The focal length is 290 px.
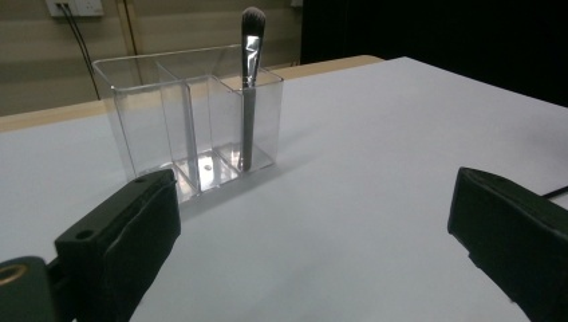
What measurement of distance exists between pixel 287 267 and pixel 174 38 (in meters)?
1.455

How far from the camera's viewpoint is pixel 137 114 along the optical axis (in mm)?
178

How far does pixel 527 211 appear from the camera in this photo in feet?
0.220

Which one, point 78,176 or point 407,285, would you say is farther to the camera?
point 78,176

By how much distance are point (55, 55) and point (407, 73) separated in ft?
4.149

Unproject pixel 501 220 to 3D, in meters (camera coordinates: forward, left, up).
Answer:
(0.073, -0.055, -0.015)

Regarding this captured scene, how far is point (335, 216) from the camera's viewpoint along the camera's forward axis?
0.237 meters

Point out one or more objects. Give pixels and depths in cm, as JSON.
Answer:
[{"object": "organizer", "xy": [139, 114], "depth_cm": 17.9}]

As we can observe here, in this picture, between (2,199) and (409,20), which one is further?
(409,20)

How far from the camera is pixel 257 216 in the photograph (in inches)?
9.08

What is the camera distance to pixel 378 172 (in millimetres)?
292

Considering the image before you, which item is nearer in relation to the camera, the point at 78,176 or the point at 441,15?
the point at 78,176

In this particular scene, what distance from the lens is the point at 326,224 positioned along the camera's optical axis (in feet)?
0.753

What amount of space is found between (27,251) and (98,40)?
1277mm

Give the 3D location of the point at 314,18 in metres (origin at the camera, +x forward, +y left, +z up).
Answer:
(1.362, -0.139, 0.671)

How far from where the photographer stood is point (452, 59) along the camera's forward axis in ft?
3.411

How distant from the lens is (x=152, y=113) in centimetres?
18.3

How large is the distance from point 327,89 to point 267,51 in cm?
144.2
